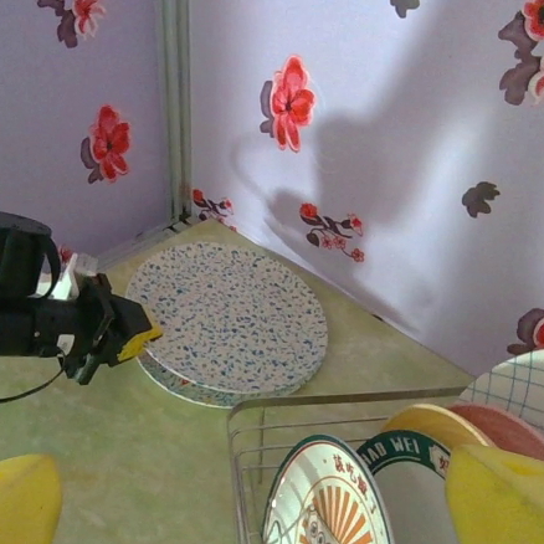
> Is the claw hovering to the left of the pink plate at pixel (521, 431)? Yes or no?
yes
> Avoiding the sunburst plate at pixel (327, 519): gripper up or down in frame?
up
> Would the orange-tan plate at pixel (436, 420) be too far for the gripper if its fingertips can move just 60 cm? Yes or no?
no
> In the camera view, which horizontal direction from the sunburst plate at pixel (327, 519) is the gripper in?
left
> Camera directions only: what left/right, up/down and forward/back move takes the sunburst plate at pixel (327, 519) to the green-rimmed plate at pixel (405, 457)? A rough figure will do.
right by 6 cm, up by 4 cm and forward by 2 cm
